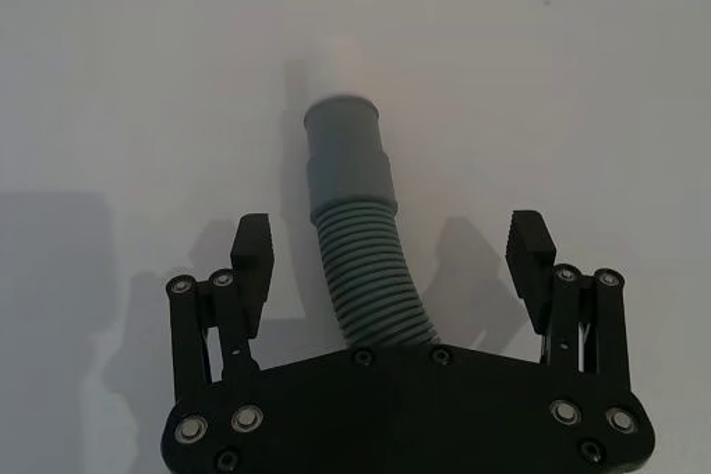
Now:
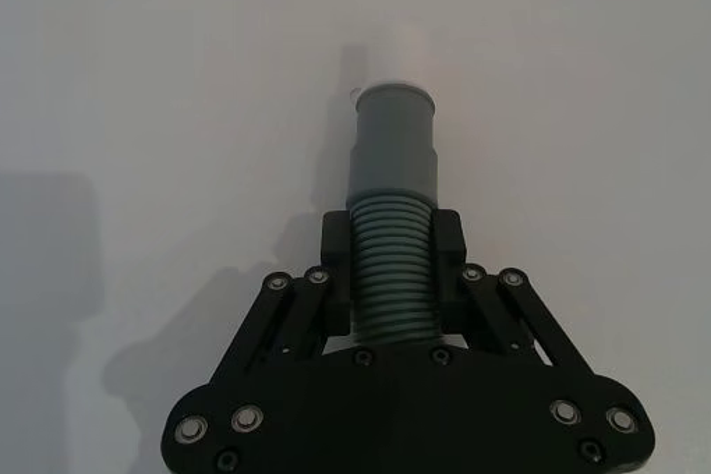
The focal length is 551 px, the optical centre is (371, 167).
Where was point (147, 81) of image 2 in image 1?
[153, 109]
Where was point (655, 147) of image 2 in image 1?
[646, 153]
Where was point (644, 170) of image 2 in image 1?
[636, 177]
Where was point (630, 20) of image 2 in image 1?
[619, 29]
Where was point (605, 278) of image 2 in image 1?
hidden
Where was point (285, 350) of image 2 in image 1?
on the gripper
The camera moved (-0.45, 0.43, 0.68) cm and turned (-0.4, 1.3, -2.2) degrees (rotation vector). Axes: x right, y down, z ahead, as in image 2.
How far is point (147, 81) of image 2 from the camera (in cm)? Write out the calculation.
Same point in image 1: (153, 109)
Lens distortion: small
Without the rotation = (153, 109) rotated by (0.4, -1.3, 2.2) degrees = (141, 96)
Disparity in y = 96 - 81 = 15 px
Pixels from centre = 96 - 167 = -71 px
Depth = (focal length * move down - pixels from centre * move ahead) / disparity = (551 * 0.43 - (-71) * 0.68) / 15 = (236.93 - (-48.28)) / 15 = 285.21 / 15 = 19.0 cm
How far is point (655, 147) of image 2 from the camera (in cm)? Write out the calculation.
Same point in image 1: (646, 153)
Lens distortion: small
Without the rotation = (646, 153) rotated by (0.4, -1.3, 2.2) degrees = (631, 160)
Disparity in x = 631 - 655 = -24 px
Pixels from centre = 631 - 371 = 260 px
Depth = (focal length * move right - pixels from centre * move ahead) / disparity = (551 * (-0.45) - 260 * 0.68) / (-24) = (-247.95 - 176.8) / (-24) = -424.75 / (-24) = 17.7 cm
